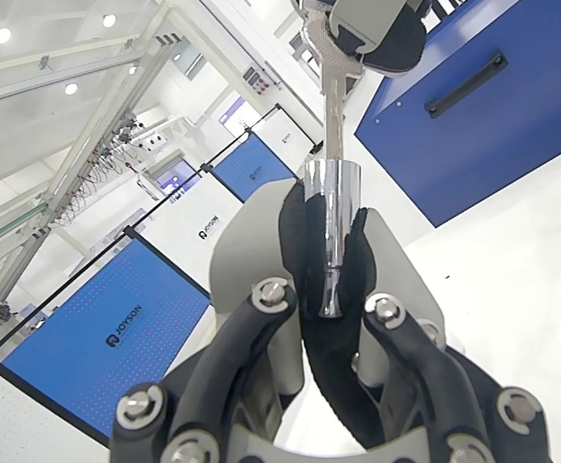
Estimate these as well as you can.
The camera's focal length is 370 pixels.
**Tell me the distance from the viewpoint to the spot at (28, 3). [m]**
5.039 m.

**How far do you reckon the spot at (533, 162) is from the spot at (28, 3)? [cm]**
Looks like 657.1 cm.

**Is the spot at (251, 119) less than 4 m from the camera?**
No.

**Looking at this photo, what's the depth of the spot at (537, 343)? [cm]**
Estimated at 32.5 cm.

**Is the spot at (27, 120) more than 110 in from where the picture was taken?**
Yes.

